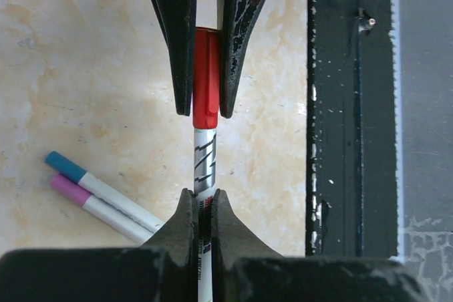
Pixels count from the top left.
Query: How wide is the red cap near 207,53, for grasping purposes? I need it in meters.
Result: 0.010 meters
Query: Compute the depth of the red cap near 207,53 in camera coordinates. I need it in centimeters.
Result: 11.1 centimeters
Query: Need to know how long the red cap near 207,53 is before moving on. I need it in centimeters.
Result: 3.9 centimeters
